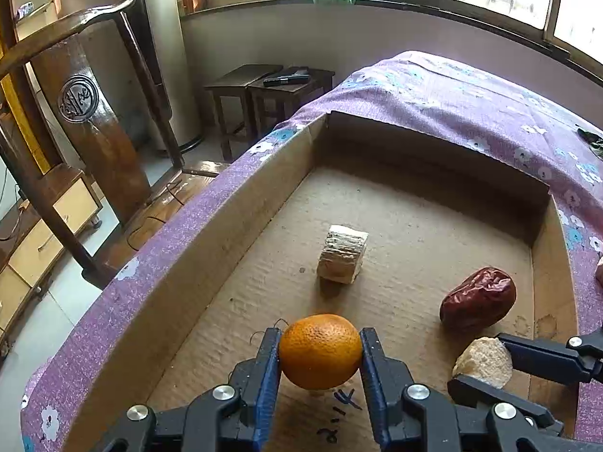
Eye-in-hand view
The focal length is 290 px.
I need to know which is nearer the camera, the red date or the shallow cardboard tray.
a) the red date b) the shallow cardboard tray
Answer:
a
Compare the depth of the pale chunk and the purple flowered cloth. Which is farther?
a) the pale chunk b) the purple flowered cloth
Answer:
b
The pale chunk — how wide is it in reality?
a) 2 centimetres b) 4 centimetres
Answer:
a
